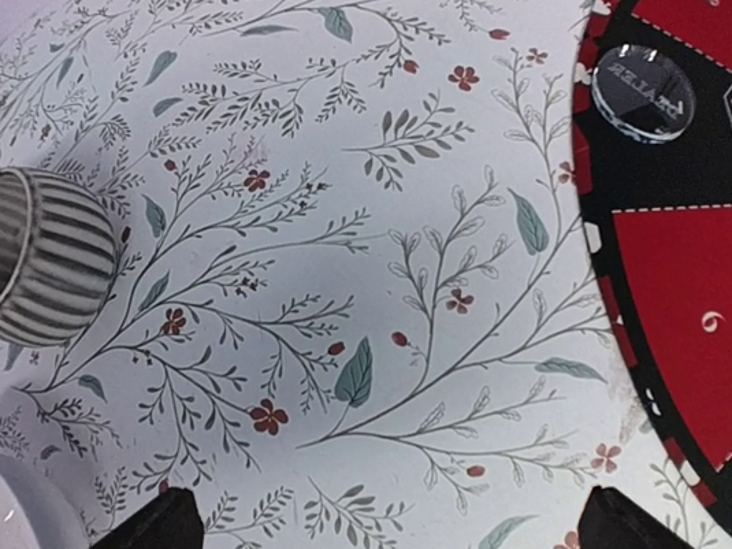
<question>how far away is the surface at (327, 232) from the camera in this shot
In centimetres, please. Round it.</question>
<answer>roughly 24 centimetres</answer>
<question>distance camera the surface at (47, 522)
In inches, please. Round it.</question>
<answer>roughly 7 inches</answer>
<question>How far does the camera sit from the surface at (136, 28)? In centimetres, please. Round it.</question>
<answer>roughly 31 centimetres</answer>
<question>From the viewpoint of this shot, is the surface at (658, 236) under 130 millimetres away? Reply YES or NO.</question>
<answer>NO</answer>
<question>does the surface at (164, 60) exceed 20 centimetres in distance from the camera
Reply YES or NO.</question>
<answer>YES</answer>
